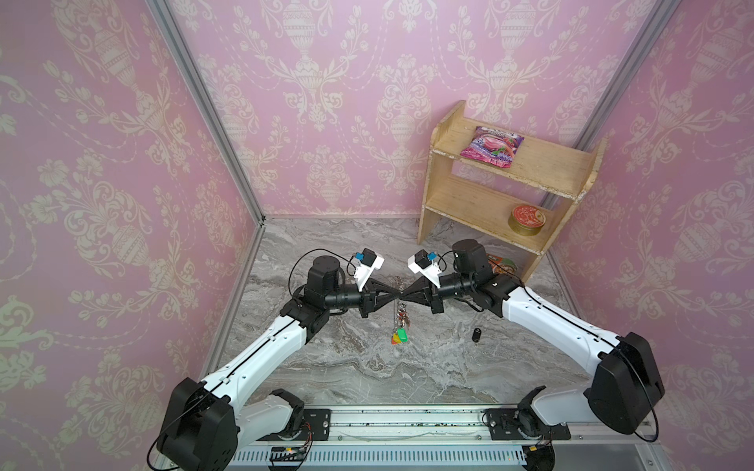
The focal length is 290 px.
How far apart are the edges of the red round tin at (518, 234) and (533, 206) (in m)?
0.11
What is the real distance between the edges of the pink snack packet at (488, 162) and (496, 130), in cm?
10.8
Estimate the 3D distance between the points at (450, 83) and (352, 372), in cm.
89.0
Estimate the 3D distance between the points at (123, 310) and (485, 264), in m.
0.79
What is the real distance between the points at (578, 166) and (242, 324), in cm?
107.6
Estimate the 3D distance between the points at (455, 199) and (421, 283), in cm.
42.6
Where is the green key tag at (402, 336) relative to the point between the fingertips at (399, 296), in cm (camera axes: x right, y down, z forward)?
0.8, 10.2, 0.4
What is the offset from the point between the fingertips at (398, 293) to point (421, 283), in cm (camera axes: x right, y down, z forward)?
5.4, -3.0, -3.4
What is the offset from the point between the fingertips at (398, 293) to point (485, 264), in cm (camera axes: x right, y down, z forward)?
18.4, -7.7, -9.0
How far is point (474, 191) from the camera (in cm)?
102.3
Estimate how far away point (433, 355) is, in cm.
86.3
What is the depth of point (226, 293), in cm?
103.4
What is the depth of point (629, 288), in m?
0.82
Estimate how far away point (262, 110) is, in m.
0.93
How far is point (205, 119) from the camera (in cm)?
90.6
